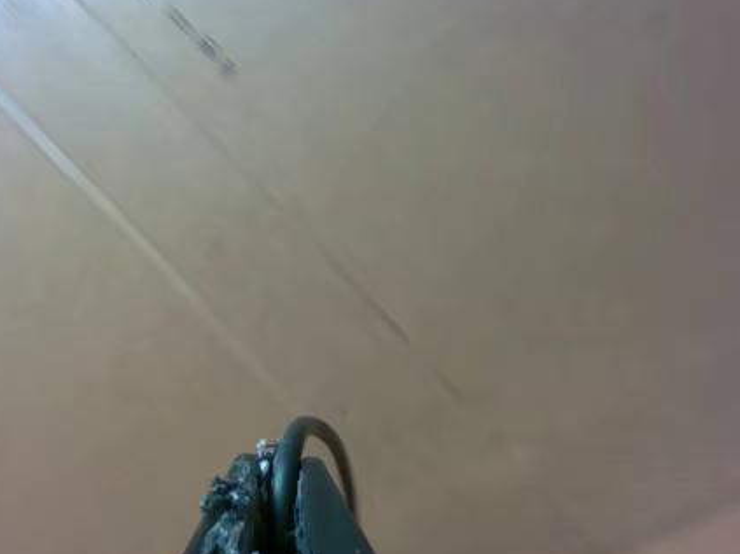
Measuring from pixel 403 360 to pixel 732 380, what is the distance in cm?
23.9

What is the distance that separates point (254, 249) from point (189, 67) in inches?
6.59

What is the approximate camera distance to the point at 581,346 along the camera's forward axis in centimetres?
46.5

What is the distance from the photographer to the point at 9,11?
499 millimetres

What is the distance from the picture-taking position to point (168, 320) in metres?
0.562

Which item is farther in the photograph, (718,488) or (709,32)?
(718,488)

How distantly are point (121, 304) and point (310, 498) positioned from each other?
0.562 meters

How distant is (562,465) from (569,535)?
0.070 meters

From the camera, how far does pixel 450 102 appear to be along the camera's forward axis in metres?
0.430

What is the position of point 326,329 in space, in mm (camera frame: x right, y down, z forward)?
(-41, 48, 516)

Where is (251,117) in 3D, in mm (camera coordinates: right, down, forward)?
(-101, -135, 471)

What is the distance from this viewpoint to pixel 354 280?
0.494 m

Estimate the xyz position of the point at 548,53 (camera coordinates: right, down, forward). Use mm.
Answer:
(120, -153, 406)

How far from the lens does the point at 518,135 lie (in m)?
0.427

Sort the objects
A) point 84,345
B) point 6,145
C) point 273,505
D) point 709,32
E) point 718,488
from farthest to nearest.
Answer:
1. point 84,345
2. point 6,145
3. point 718,488
4. point 709,32
5. point 273,505

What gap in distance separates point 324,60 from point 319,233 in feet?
0.460

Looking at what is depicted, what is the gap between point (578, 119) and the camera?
0.415 m

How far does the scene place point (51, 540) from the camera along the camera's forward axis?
74.2cm

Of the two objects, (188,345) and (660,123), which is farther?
(188,345)

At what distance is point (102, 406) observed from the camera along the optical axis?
629 mm

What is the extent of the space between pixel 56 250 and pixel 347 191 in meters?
0.340

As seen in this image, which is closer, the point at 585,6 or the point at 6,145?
the point at 585,6

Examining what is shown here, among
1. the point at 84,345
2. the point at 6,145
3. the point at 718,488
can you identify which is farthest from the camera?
the point at 84,345
